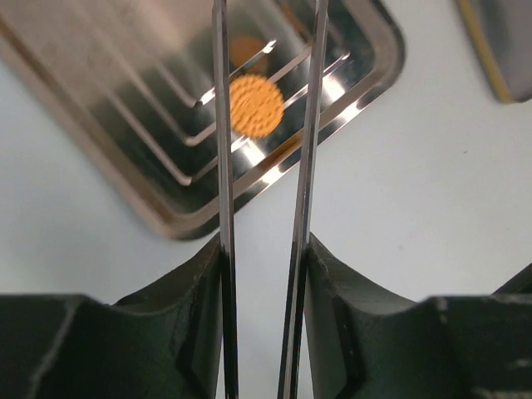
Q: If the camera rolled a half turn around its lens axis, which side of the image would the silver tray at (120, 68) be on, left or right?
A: right
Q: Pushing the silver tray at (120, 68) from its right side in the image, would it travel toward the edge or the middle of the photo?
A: the edge
